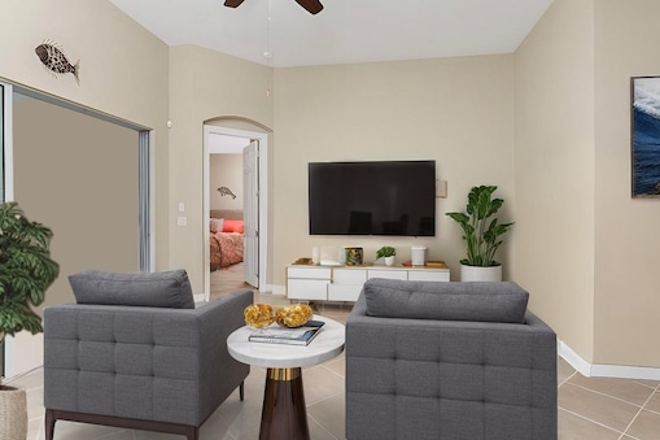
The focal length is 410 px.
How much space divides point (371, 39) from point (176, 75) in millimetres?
2417

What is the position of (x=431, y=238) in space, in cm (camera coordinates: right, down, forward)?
(132, 23, 526)

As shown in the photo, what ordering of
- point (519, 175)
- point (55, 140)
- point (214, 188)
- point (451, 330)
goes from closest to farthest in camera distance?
point (451, 330)
point (55, 140)
point (519, 175)
point (214, 188)

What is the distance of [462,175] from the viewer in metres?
5.17

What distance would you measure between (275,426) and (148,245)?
3.45m

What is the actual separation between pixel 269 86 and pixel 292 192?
1504mm

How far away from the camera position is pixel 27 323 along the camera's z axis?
214cm

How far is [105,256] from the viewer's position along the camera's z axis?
13.7ft

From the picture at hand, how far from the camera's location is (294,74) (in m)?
5.59

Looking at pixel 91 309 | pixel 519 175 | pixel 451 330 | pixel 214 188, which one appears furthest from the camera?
pixel 214 188

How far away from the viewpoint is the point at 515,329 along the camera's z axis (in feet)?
5.46

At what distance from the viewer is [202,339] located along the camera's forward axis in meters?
2.00

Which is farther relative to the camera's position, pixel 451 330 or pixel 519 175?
pixel 519 175

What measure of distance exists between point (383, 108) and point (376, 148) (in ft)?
1.76

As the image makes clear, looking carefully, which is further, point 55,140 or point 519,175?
point 519,175

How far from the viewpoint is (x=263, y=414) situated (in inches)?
80.4

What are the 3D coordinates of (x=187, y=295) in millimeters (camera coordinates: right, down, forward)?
(-744, 391, 2184)

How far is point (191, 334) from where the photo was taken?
77.6 inches

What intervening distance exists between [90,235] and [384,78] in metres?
3.85

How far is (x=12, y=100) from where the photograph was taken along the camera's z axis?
3.08 m

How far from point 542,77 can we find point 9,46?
176 inches

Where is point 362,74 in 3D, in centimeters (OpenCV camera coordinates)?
(44, -194, 538)

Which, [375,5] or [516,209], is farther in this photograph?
[516,209]
